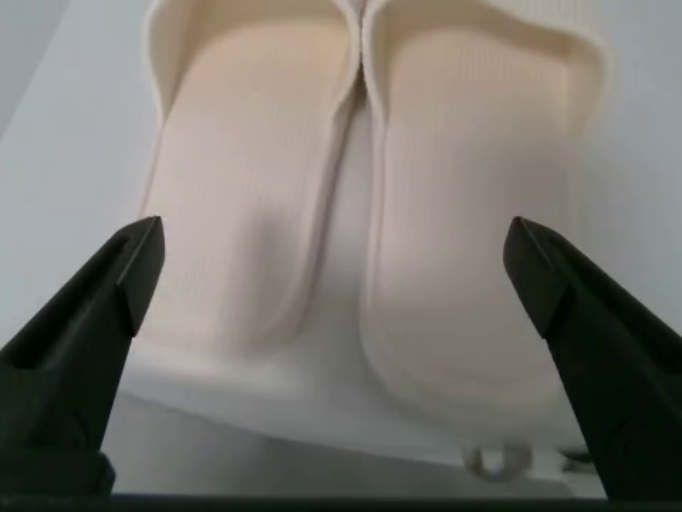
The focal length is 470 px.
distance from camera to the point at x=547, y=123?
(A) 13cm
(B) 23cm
B
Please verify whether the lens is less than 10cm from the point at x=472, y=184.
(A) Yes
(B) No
B
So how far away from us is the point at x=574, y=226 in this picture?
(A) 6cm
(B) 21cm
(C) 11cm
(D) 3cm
B
